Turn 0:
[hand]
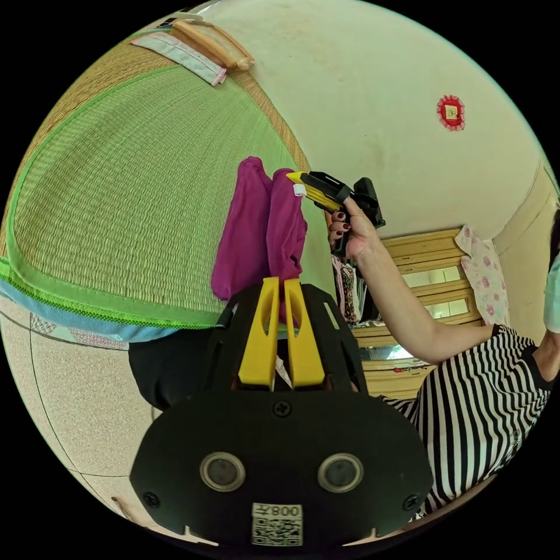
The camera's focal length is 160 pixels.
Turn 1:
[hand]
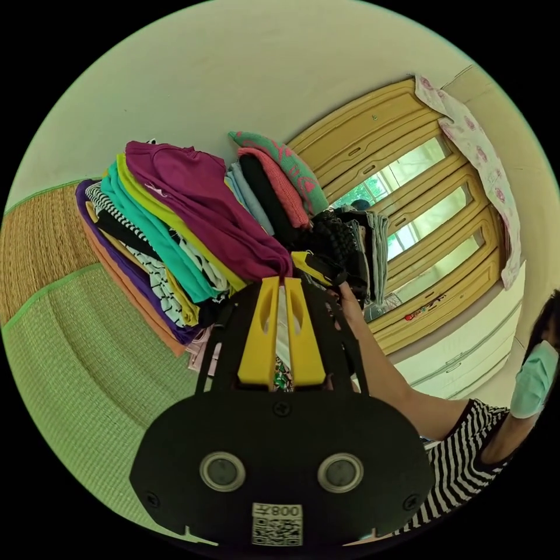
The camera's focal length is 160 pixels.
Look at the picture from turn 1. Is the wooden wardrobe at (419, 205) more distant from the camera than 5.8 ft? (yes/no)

No

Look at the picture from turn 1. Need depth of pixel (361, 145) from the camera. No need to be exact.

2 ft

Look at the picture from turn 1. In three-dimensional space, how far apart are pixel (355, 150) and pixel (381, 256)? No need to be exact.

2 ft

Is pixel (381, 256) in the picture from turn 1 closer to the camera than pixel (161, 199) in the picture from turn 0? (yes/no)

No

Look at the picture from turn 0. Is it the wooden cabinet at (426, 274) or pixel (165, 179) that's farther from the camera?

The wooden cabinet at (426, 274)

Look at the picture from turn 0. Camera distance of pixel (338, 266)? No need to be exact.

5 ft

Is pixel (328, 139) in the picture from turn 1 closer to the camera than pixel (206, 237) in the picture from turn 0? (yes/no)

No

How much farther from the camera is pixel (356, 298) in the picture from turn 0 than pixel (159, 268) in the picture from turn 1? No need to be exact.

4 ft

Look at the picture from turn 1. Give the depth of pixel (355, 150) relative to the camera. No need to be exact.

2 ft

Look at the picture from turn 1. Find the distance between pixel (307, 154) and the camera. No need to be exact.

3 ft

